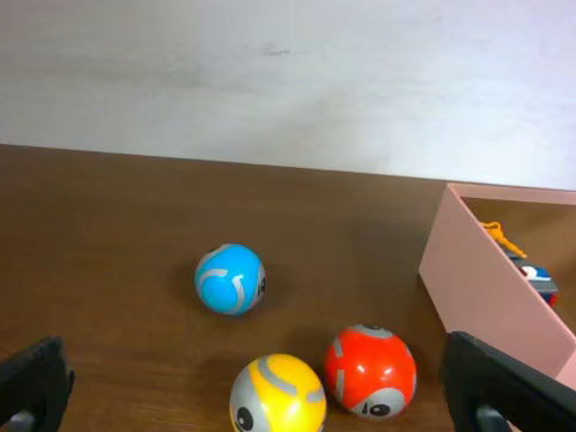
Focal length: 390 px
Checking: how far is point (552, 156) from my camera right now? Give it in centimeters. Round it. The depth of point (552, 156) is 62 centimeters.
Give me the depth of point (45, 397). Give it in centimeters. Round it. Looking through the camera, point (45, 397) is about 8 centimeters away.
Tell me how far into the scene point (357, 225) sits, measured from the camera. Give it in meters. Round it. In this image, the depth of point (357, 225) is roughly 0.50 meters.
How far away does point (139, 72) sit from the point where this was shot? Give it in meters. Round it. The z-distance from the camera to point (139, 72) is 0.58 meters.
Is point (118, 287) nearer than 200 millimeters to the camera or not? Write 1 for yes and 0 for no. 0
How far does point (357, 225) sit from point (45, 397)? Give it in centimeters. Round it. The direct distance between point (45, 397) and point (357, 225) works out to 44 centimeters.
